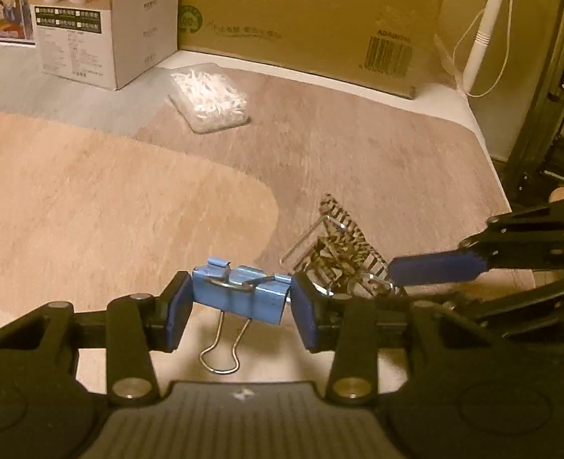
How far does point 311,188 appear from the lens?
0.979ft

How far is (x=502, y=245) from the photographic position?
0.173 m

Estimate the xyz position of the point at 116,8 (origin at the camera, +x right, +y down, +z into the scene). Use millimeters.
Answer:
(-157, -211, 293)

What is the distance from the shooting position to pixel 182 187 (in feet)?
0.899

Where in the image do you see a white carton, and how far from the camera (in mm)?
(112,4), 284 mm

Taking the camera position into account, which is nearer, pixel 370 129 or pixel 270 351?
pixel 270 351

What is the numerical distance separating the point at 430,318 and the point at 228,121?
0.928ft

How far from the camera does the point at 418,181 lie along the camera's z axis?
32.9 centimetres

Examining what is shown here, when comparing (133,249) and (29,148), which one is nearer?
(133,249)

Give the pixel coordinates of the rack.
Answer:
[333,251]

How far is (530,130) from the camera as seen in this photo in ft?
2.680

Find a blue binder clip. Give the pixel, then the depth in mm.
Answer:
[240,292], 148 mm

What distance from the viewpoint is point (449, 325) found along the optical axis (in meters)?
0.087

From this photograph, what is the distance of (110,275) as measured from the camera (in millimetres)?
212

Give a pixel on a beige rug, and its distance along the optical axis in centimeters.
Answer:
(91, 191), 25.4 centimeters

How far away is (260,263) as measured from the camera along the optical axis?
0.242 metres

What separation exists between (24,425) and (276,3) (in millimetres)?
450

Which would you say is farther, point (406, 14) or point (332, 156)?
point (406, 14)

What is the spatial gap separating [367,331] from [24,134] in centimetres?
34.3

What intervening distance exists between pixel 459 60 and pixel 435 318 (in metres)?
0.967

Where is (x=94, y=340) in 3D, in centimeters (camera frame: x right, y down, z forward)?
(-5.0, 3.2, 9.1)
